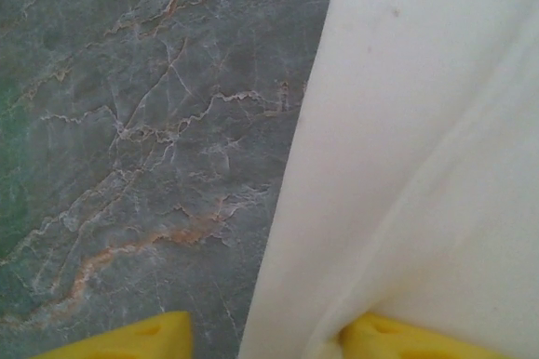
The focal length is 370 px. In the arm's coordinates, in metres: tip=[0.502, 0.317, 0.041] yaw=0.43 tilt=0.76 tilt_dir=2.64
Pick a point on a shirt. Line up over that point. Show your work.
Shirt: at (429, 156)
Going straight down, the gripper lands at: (292, 316)
Gap right in the image ≈ 0.040 m
Gap up in the image ≈ 0.043 m
Image right, in the arm's axes = (cos(yaw), sin(yaw)) = (cos(0.43), sin(0.43)) = (0.909, 0.417)
Image up, in the arm's axes = (-sin(yaw), cos(yaw)) = (-0.417, 0.909)
Move = gap right × image right + gap up × image up = 0.040 × (0.909, 0.417) + 0.043 × (-0.417, 0.909) = (0.018, 0.056) m
New position = tip + move = (0.502, 0.317) + (0.018, 0.056) = (0.520, 0.373) m
Distance to move = √(0.018² + 0.056²) = 0.059 m
Lined up before the move (within 0.02 m)? 0.059 ≥ 0.02, so no
